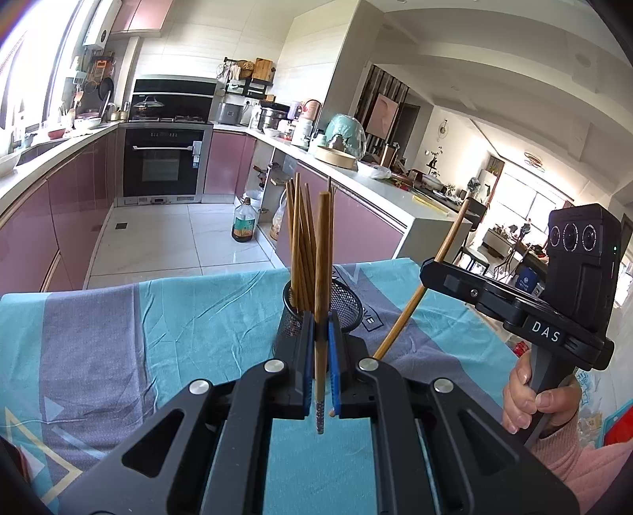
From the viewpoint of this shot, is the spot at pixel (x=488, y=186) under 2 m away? No
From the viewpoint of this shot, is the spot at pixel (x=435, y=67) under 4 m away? Yes
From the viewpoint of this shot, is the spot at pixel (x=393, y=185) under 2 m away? Yes
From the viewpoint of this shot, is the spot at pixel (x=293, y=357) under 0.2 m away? Yes
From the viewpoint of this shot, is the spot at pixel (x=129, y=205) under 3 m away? Yes
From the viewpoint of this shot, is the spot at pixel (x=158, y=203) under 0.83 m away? No
